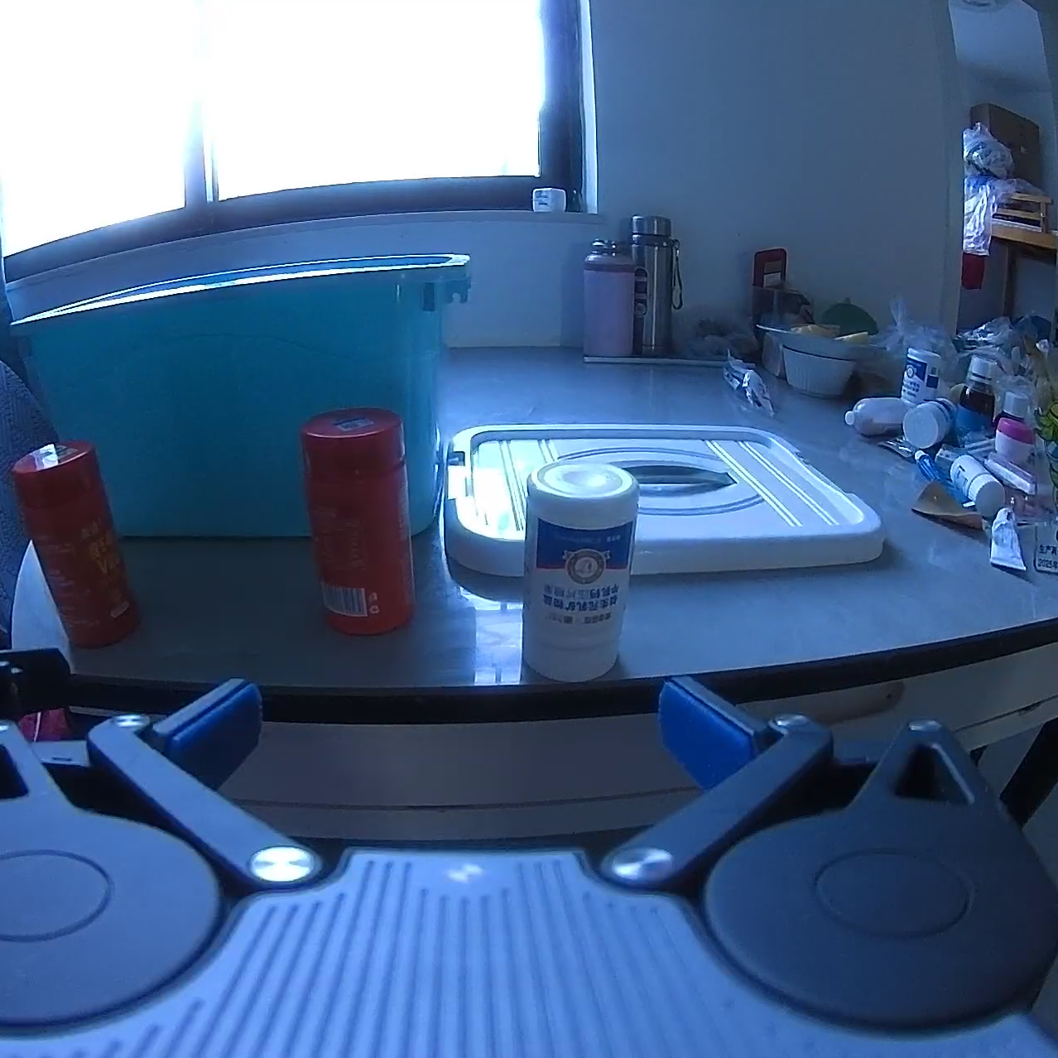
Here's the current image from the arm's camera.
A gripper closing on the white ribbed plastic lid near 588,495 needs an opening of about 4.6 centimetres.
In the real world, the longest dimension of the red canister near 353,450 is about 11.4 centimetres.
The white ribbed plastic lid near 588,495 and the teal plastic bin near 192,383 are 25.4 centimetres apart.
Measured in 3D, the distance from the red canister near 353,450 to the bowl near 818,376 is 75.7 centimetres.
